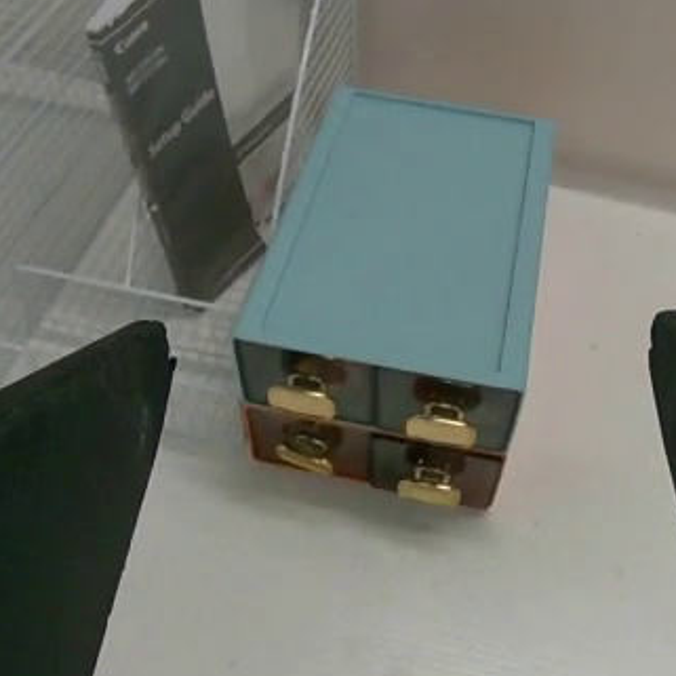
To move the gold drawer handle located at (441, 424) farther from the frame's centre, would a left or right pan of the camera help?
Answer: left
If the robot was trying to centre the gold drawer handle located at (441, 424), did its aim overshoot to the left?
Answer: yes
